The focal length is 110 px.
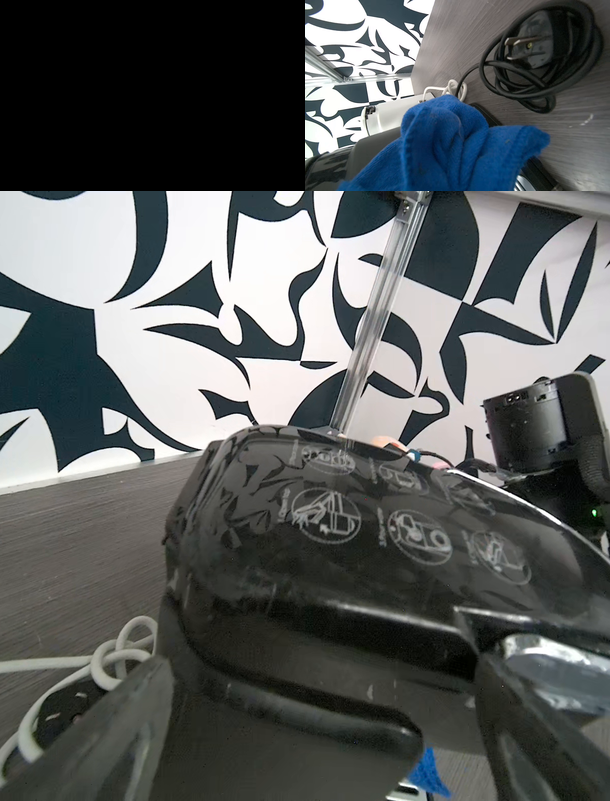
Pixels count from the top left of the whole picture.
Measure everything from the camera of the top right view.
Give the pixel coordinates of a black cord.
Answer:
(536,66)

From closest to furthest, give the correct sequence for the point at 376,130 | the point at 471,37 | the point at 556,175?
the point at 556,175, the point at 471,37, the point at 376,130

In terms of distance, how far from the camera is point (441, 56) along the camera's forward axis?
0.314m

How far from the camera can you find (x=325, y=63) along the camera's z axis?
47.6 centimetres

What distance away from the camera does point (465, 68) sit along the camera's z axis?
0.734 ft

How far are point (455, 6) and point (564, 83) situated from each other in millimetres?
227

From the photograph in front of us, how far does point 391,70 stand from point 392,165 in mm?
773

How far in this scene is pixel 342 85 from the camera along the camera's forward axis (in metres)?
0.657

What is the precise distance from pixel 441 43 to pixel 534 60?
252 millimetres

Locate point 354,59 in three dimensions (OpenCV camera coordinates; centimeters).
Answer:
(-47.0, -16.7, 51.7)

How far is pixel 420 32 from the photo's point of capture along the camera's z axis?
17.46 inches

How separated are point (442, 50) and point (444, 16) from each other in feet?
0.245

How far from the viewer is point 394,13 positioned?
343 mm

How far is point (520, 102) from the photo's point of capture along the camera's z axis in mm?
133

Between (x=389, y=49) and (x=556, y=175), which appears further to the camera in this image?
(x=389, y=49)

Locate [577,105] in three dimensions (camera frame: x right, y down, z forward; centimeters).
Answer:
(11.1, 0.8, 9.4)

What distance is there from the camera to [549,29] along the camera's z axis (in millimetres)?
80

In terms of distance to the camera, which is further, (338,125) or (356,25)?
(338,125)
